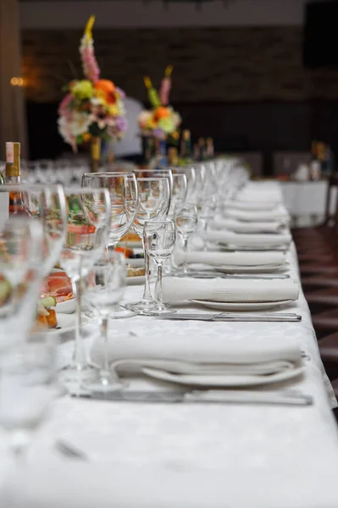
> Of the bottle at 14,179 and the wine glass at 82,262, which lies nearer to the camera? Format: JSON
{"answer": "wine glass"}
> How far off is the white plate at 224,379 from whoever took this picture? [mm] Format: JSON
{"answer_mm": 1165}
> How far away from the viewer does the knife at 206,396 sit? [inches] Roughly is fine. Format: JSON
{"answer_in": 45}
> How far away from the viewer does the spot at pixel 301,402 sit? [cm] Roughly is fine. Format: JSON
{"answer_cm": 113}
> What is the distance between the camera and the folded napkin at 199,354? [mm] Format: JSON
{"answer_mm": 1201}
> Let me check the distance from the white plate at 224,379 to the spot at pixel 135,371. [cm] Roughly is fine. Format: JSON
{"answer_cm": 10}
